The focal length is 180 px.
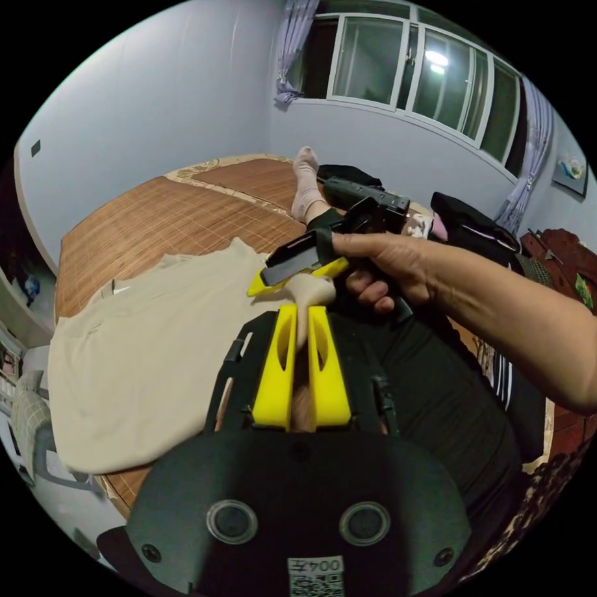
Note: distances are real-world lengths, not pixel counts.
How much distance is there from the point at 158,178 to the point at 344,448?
1.769 meters

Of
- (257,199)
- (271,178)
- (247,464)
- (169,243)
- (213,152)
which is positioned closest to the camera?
(247,464)

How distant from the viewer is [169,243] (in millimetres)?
544

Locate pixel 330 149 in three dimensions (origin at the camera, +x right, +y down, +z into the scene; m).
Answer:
(0.399, -1.914, 1.889)

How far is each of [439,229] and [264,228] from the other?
24.32 inches

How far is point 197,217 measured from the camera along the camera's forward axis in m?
0.651

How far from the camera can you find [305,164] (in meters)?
0.597

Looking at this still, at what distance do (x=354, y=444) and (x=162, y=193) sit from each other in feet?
4.422

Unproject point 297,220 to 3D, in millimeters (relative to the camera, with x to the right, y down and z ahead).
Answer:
(-3, -308, 690)

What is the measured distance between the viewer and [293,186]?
0.935 metres

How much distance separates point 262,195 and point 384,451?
3.216ft

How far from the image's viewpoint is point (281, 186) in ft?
3.019

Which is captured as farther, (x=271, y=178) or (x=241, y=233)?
(x=271, y=178)

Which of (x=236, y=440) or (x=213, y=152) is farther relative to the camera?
(x=213, y=152)

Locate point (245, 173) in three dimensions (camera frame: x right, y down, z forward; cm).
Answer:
(-36.1, -86.3, 106.6)

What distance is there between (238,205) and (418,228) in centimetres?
74.4

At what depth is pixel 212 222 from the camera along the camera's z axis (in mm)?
632

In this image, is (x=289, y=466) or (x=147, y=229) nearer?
(x=289, y=466)

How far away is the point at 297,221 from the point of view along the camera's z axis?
0.682m

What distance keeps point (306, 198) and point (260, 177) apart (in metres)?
0.617

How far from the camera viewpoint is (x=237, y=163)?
1.256 m

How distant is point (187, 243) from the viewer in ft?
1.800

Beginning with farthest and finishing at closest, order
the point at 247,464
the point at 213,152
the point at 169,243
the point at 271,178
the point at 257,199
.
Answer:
the point at 213,152 > the point at 271,178 > the point at 257,199 > the point at 169,243 > the point at 247,464
